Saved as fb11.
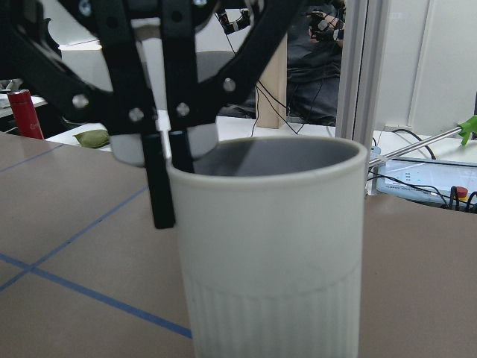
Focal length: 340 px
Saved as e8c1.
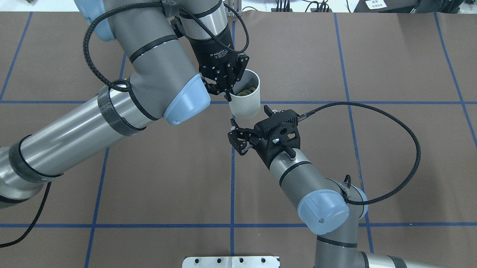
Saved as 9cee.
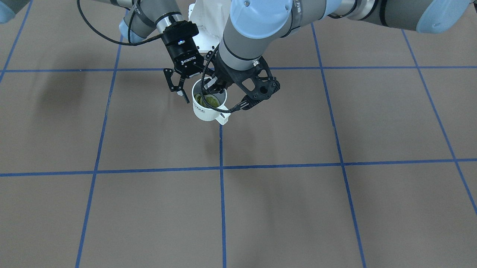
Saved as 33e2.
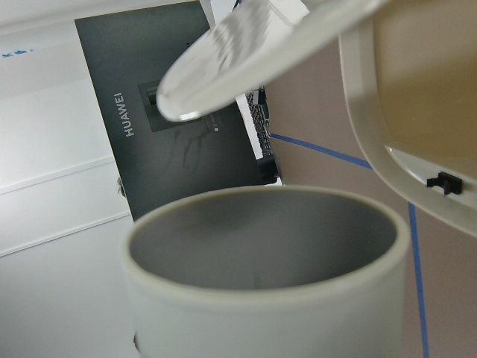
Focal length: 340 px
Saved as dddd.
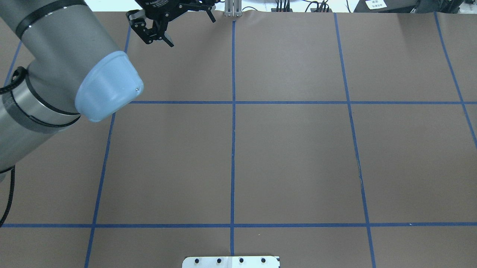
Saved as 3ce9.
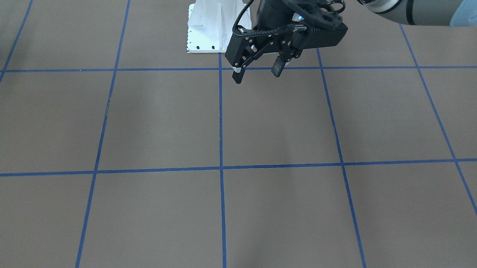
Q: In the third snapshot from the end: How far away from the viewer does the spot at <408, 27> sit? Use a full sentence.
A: The spot at <408, 27> is at a depth of 0.185 m.
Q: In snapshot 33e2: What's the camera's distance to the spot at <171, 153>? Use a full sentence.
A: The range from the camera to the spot at <171, 153> is 0.807 m.
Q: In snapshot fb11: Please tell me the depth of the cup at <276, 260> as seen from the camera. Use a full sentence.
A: Along the camera's viewing axis, the cup at <276, 260> is 0.132 m out.
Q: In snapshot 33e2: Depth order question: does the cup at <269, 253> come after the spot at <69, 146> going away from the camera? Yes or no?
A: no
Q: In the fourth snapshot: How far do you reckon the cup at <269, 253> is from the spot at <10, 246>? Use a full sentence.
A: In the real scene, the cup at <269, 253> and the spot at <10, 246> are separated by 2.891 m, point to point.
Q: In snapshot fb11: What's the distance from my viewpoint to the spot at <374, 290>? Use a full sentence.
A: From the lens, the spot at <374, 290> is about 0.448 m away.
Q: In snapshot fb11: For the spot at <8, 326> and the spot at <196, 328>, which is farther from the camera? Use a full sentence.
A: As for the spot at <8, 326> and the spot at <196, 328>, the farther away is the spot at <8, 326>.
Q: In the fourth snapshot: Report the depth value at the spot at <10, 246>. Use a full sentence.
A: The spot at <10, 246> has a depth from the camera of 2.464 m.
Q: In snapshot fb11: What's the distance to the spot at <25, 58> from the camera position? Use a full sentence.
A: The distance from the camera to the spot at <25, 58> is 0.124 m.
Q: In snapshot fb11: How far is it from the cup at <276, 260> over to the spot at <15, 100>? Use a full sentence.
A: A straight line from the cup at <276, 260> to the spot at <15, 100> would be 1.203 m long.
